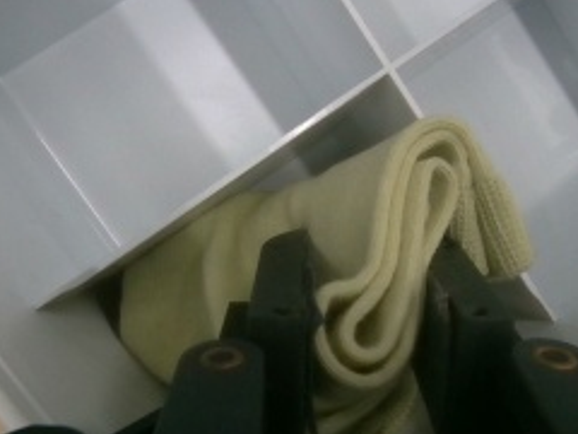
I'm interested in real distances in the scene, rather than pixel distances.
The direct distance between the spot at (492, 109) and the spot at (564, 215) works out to 41 mm.
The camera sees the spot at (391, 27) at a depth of 157 mm.
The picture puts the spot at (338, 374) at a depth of 77 mm.
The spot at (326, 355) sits 76 mm from the camera.
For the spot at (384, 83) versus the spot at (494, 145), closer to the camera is the spot at (384, 83).
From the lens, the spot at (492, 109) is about 160 mm away.
